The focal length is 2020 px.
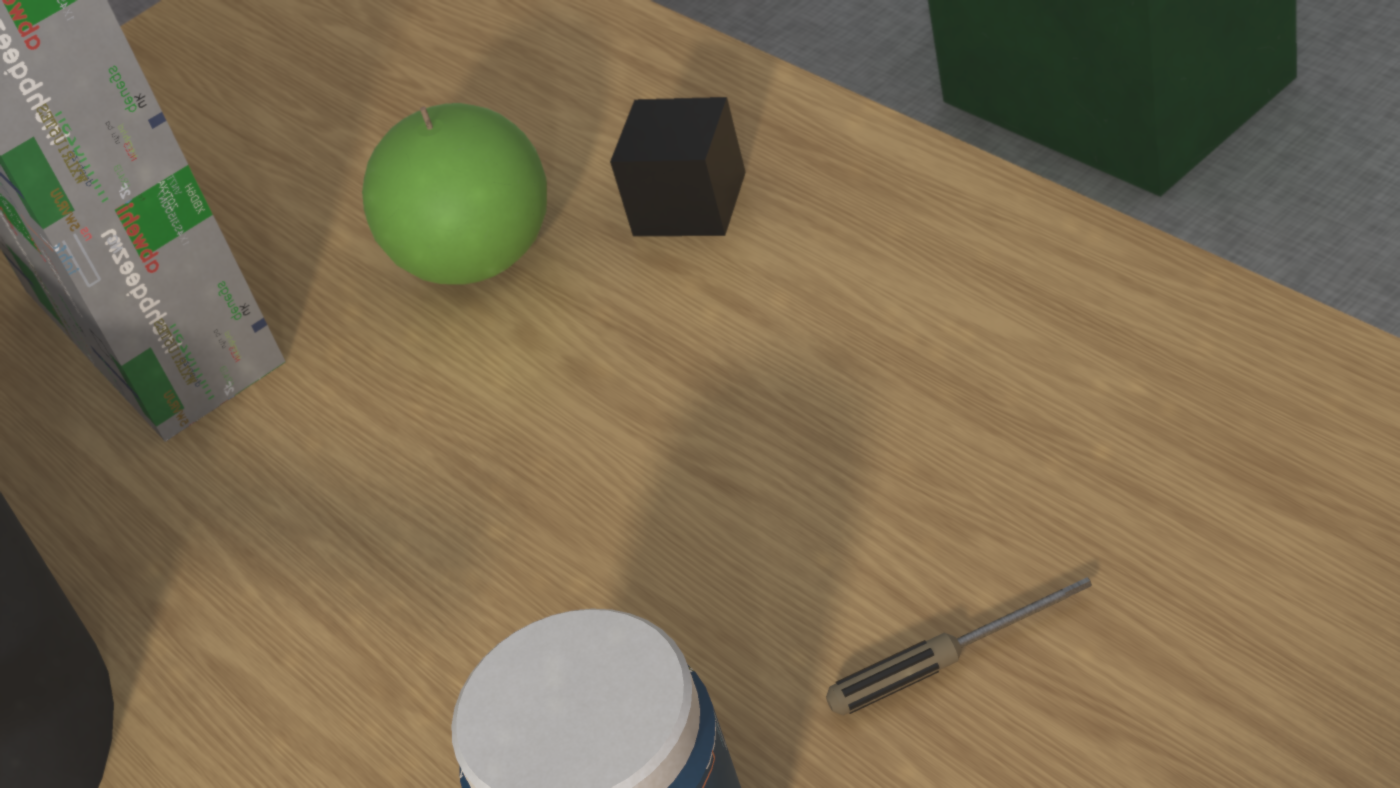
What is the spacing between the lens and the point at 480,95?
982mm

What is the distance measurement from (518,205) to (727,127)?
0.098 meters

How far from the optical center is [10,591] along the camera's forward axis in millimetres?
677

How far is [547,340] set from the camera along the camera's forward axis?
84.5 centimetres

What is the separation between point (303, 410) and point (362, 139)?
0.184 metres

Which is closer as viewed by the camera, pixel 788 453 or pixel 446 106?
pixel 788 453

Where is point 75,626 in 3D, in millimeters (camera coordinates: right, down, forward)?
(-229, 85, 738)

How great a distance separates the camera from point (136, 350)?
819 millimetres

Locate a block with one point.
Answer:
(678, 167)

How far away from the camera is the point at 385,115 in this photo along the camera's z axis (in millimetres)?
986

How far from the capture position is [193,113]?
1.024 meters

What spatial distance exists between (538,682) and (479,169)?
0.306m

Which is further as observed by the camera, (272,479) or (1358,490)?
(272,479)

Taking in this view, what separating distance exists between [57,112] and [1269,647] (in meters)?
0.473

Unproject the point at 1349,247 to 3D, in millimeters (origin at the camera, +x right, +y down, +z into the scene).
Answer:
(554, -125, 1718)

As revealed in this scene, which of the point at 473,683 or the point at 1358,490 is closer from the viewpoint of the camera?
the point at 473,683

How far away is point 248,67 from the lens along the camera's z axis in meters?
1.043

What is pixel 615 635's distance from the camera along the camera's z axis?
59.4cm
